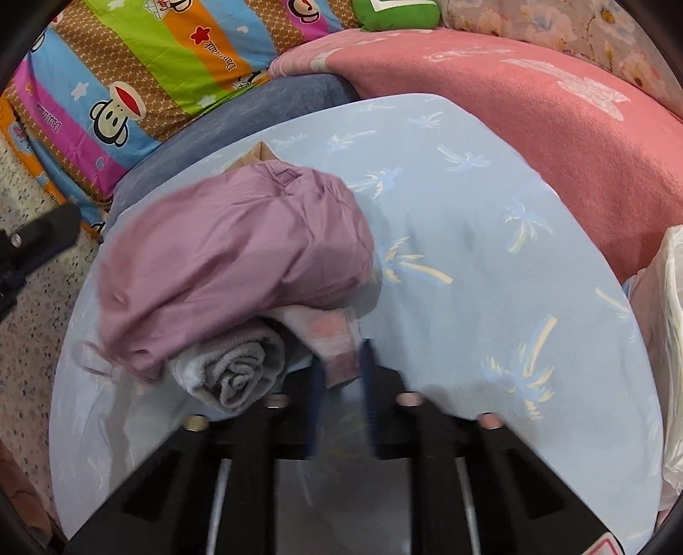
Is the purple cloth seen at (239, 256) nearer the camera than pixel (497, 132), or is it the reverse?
It's the purple cloth seen at (239, 256).

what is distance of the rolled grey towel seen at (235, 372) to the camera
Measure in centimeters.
It's 10.5 centimeters away.

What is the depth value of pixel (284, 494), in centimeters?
Depth: 9.5 centimeters.

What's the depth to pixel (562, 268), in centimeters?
11.8 centimeters or so.

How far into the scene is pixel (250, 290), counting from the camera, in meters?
Depth: 0.093 meters.

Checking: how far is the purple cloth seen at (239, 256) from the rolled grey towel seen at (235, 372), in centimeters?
Around 5.0 centimeters, point to point.

